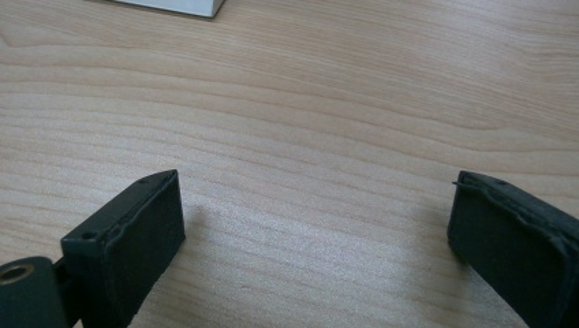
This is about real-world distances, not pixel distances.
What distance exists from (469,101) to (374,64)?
4.2cm

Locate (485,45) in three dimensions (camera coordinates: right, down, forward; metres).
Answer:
(0.091, -0.055, 0.137)

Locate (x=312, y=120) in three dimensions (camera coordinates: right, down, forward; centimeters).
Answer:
(0.9, -1.7, 11.9)

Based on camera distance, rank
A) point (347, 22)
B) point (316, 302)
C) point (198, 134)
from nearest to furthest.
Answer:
point (316, 302)
point (198, 134)
point (347, 22)

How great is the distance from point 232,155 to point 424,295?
0.079m

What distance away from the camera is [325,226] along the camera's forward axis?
10.0 centimetres

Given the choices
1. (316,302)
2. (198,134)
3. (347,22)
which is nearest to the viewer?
(316,302)

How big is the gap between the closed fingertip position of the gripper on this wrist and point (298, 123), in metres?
0.024

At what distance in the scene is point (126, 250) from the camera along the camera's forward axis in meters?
0.060

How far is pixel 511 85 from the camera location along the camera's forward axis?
0.126 m

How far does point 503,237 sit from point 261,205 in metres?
0.069

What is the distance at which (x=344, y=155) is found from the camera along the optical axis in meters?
0.112

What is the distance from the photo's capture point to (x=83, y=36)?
14.2 centimetres

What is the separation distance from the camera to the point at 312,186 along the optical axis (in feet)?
0.350

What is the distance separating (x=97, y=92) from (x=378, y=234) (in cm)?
12.8

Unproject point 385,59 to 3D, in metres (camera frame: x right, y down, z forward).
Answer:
(0.044, -0.047, 0.133)

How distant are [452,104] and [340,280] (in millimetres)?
85

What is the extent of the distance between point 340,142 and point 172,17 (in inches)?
4.20

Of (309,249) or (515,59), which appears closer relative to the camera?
(309,249)

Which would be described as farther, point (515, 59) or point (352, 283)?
point (515, 59)

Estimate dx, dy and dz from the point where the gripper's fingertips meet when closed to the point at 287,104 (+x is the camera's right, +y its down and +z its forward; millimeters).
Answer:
(-9, -31, 10)

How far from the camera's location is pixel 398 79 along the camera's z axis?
128mm

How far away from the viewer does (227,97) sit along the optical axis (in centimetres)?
12.5

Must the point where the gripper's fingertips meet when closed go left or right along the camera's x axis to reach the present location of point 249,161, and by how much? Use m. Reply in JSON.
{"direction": "left", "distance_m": 0.024}

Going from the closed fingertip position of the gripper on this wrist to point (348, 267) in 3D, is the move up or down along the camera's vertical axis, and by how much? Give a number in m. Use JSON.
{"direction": "down", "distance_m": 0.026}

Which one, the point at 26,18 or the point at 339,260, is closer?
the point at 339,260

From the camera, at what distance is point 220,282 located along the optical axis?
3.64 inches
